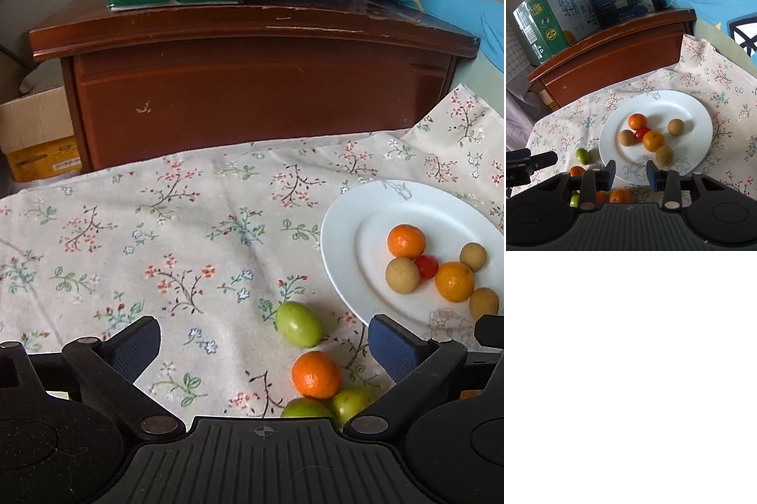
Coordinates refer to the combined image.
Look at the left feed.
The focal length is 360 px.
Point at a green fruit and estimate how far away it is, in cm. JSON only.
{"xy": [299, 324], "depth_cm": 22.6}
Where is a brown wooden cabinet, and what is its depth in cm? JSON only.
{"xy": [254, 93], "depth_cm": 34.4}
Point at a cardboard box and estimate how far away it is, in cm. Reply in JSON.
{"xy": [33, 133], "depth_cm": 39.3}
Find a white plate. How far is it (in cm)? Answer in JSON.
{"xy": [341, 247], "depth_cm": 29.0}
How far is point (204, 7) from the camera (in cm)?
25.2
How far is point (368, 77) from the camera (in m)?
0.37
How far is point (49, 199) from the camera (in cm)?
31.0
